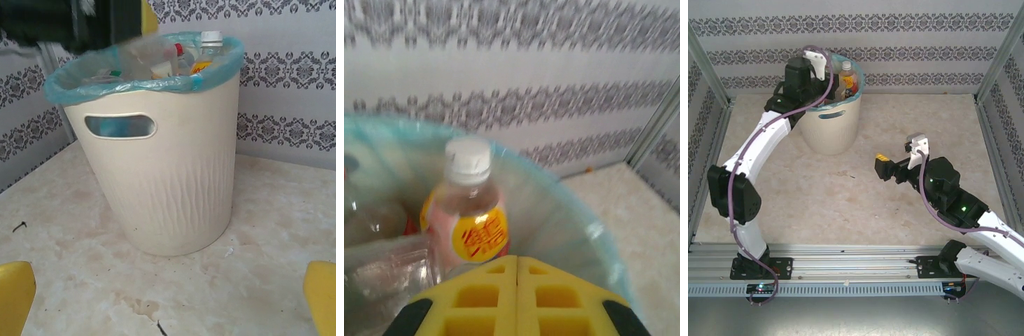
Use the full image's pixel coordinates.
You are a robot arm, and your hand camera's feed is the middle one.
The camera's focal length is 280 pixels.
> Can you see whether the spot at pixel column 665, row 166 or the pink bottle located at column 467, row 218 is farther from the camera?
the spot at pixel column 665, row 166
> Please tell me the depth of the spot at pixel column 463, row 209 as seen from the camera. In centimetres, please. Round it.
18 cm
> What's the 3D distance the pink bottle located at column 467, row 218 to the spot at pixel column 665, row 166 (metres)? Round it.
0.70 m
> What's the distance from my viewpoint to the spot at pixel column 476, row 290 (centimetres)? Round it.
7 cm
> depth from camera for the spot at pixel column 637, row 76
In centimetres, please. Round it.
55 cm
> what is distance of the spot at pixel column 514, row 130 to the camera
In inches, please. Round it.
19 in
